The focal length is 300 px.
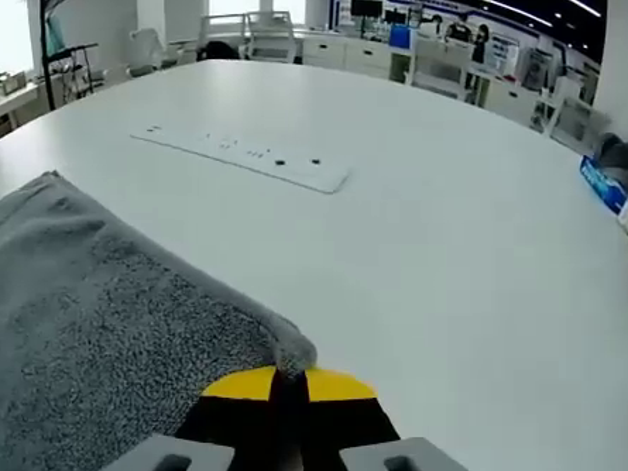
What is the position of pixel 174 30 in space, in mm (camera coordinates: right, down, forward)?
(-1841, -2878, 3092)

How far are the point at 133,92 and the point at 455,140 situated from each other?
0.645 meters

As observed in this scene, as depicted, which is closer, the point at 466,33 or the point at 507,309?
the point at 507,309

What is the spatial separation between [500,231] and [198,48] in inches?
115.70

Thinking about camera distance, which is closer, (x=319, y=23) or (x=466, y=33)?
(x=466, y=33)

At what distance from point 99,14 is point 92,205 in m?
5.092

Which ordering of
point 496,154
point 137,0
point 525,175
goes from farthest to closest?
point 137,0
point 496,154
point 525,175

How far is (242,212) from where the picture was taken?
0.208 metres

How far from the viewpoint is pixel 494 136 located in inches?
17.44

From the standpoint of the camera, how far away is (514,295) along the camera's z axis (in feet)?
0.549

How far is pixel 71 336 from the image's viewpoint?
0.107 meters

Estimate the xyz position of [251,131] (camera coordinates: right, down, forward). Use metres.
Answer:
(-0.070, -0.121, 0.327)

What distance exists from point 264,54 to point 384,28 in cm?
352.5

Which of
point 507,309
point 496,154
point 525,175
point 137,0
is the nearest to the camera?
point 507,309

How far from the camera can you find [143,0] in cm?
272.4

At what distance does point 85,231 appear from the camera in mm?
164

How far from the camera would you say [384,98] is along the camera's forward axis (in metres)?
0.518

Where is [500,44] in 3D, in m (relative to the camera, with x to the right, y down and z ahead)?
(3.694, -3.600, 4.018)

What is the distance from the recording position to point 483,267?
18.6 cm

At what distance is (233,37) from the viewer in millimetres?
2320

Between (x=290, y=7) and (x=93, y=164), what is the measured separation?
670.2 cm

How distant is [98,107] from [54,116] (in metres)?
0.146

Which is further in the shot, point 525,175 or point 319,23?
point 319,23
